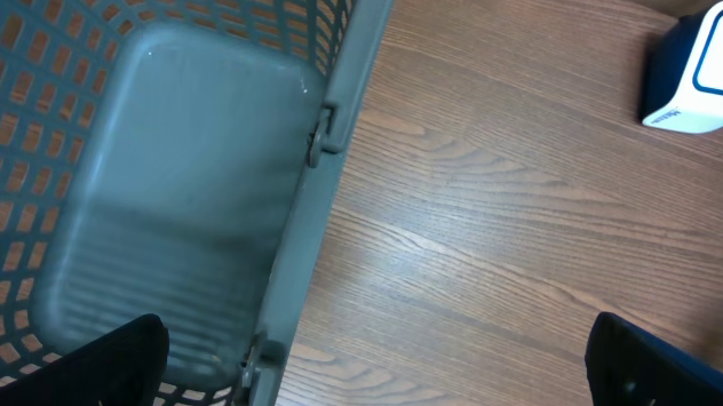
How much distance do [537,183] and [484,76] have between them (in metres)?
0.146

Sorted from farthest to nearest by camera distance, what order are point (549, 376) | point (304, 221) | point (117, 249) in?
1. point (549, 376)
2. point (117, 249)
3. point (304, 221)

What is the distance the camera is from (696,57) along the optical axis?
15.41 inches

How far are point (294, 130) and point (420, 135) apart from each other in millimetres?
147

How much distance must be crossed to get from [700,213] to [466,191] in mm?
300

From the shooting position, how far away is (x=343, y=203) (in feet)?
1.414

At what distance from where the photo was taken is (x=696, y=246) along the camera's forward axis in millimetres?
452

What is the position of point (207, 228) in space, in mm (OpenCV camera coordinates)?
(-165, 27, 400)

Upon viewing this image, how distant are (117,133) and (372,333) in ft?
1.173

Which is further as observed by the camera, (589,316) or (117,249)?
(589,316)

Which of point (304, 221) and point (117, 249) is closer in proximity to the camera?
point (304, 221)

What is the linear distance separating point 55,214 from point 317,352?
12.18 inches

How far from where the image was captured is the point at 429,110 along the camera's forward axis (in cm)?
44.5

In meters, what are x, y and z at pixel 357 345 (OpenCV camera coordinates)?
(-0.004, 0.163, 0.422)

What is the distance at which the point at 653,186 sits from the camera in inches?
17.89

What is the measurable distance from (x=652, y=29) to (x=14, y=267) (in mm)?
767

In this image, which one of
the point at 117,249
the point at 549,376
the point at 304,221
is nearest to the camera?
the point at 304,221

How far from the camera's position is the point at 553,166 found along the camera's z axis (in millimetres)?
449

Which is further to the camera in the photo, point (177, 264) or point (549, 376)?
point (549, 376)

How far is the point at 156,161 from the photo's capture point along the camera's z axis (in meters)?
0.402

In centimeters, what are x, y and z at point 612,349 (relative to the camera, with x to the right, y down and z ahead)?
(5.8, 3.4, 8.4)

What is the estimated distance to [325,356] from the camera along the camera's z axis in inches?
16.51

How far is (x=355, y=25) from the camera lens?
0.162 metres
